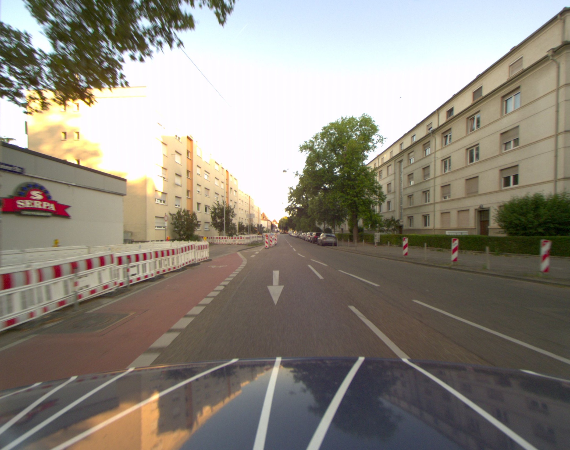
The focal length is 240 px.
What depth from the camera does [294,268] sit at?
1129 cm

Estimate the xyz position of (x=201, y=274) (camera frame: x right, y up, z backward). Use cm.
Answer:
(-359, -212, -1027)

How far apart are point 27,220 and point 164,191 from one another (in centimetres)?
1911

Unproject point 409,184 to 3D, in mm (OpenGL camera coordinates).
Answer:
(17748, 5667, -35877)

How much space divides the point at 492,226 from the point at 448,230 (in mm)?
5625

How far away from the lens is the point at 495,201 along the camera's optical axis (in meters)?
21.4

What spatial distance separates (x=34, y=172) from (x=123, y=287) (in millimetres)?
6097

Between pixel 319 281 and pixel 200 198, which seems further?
pixel 200 198

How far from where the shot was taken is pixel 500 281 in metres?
8.13

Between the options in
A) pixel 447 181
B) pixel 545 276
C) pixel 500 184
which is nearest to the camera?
pixel 545 276

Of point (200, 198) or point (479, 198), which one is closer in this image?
point (479, 198)

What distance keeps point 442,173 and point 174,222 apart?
31547mm

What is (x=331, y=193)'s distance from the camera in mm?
34858

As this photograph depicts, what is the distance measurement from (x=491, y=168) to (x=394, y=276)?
2005 centimetres

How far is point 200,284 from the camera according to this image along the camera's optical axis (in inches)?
323

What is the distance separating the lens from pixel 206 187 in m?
39.4

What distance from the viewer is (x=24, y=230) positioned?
837 cm

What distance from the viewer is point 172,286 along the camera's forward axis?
7.97 metres

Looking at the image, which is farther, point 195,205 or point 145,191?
point 195,205

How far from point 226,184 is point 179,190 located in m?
20.3

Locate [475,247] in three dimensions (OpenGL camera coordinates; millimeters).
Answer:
(11923, -1468, -15658)

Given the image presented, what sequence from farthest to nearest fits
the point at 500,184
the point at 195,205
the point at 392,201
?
the point at 392,201 > the point at 195,205 > the point at 500,184

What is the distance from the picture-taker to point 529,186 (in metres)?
18.5
